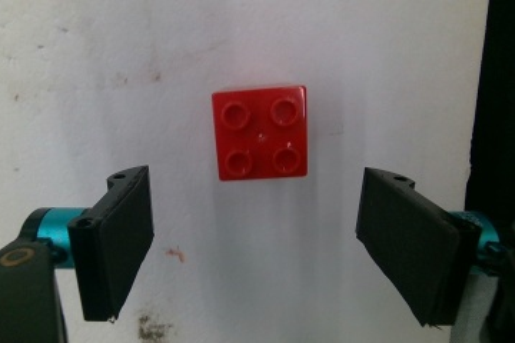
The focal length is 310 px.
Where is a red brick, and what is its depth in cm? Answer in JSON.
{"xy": [259, 133], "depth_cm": 10.9}
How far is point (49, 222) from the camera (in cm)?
7.9
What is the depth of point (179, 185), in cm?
15.6
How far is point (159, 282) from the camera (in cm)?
17.3
